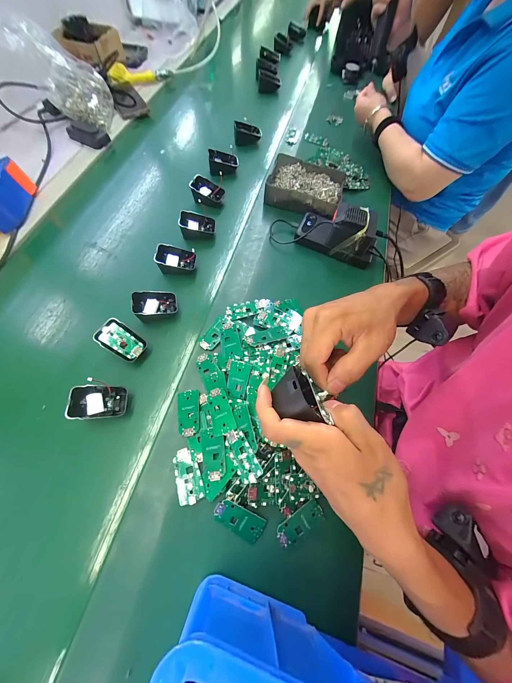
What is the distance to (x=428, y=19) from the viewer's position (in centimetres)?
65.6

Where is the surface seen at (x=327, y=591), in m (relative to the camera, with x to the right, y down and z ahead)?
(0.082, 0.289, 0.294)

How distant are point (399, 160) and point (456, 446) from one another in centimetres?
64.5

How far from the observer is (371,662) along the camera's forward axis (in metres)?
0.256

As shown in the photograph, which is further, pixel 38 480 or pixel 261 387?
pixel 38 480

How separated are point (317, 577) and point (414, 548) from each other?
185mm

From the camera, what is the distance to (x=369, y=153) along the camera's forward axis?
0.685 meters

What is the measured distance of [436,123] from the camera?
541mm

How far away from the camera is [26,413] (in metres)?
0.426

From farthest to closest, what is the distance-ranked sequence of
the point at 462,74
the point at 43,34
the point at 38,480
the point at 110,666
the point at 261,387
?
the point at 43,34
the point at 462,74
the point at 38,480
the point at 110,666
the point at 261,387

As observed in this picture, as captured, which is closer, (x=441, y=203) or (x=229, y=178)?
(x=229, y=178)

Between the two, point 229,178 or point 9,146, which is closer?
point 229,178

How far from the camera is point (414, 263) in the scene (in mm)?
840

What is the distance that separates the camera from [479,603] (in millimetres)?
201

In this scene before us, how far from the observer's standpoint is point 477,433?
0.854 ft

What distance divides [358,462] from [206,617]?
224mm

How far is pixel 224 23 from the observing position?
116.2cm

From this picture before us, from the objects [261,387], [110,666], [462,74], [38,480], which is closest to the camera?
[261,387]

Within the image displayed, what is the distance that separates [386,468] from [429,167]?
666mm

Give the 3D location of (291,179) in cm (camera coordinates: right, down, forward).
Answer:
(7.7, -35.5, 55.6)

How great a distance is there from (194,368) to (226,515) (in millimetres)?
197

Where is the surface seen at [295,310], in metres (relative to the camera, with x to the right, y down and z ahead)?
(0.066, -0.052, 0.432)

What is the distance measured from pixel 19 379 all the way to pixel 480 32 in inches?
42.05
